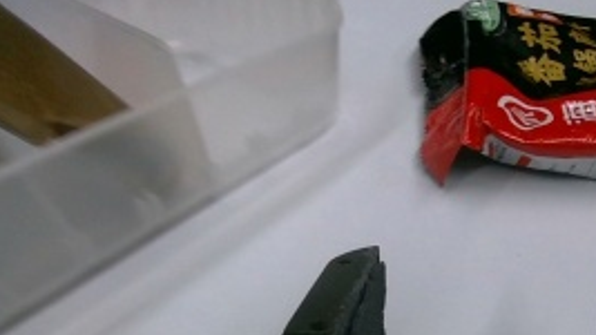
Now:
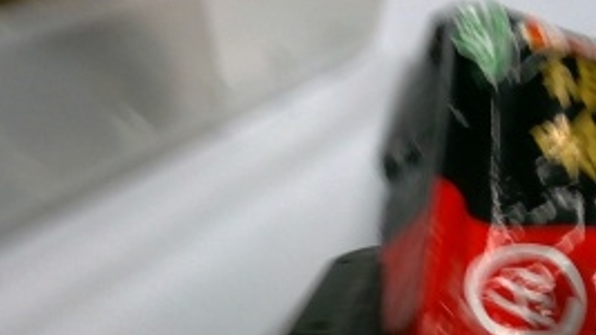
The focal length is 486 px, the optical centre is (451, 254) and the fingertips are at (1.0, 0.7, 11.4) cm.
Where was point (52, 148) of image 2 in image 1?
[93, 224]
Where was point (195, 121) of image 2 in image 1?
[199, 196]
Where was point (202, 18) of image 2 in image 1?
[193, 120]
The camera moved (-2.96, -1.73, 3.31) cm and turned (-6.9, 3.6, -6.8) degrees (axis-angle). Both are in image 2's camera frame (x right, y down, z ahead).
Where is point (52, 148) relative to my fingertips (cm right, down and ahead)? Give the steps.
In image 1: (93, 224)
Lens distortion: small
Without the rotation = (93, 224) rotated by (6.9, -3.6, 6.8) degrees = (46, 114)
Shift in y = 114 − 148 = -34 px
Pixels from centre = 114 − 254 = -140 px
Depth = (focal length × move down − pixels from centre × move ahead) ÷ shift = (486 × (-1.73) − (-140) × 3.31) ÷ (-34) = (-840.78 − (-463.4)) ÷ (-34) = -377.38 ÷ (-34) = 11.1 cm
Right of the camera = (x − centre x) × depth ÷ focal length = (52 − 451) × 11.1 ÷ 486 = -9.1 cm
Down from the camera = (y − centre y) × depth ÷ focal length = (148 − 254) × 11.1 ÷ 486 = -2.4 cm
Offset = (right, down, depth) − fingertips = (-9.1, -2.4, 11.1) − (1.0, 0.7, 11.4) = (-10.1, -3.1, -0.3) cm
Between the fingers? no
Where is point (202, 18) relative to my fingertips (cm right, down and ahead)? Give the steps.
In image 1: (193, 120)
Lens distortion: small
Without the rotation = (193, 120) rotated by (6.9, -3.6, 6.8) degrees = (162, 14)
Shift in x = 162 − 202 = -40 px
Pixels from centre = 162 − 451 = -289 px
Depth = (focal length × move right − pixels from centre × move ahead) ÷ shift = (486 × (-2.96) − (-289) × 3.31) ÷ (-40) = (-1438.56 − (-956.59)) ÷ (-40) = -481.97 ÷ (-40) = 12.0 cm
Right of the camera = (x − centre x) × depth ÷ focal length = (202 − 451) × 12.0 ÷ 486 = -6.1 cm
Down from the camera = (y − centre y) × depth ÷ focal length = (18 − 254) × 12.0 ÷ 486 = -5.8 cm
Offset = (right, down, depth) − fingertips = (-6.1, -5.8, 12.0) − (1.0, 0.7, 11.4) = (-7.1, -6.5, 0.6) cm
Between the fingers? no
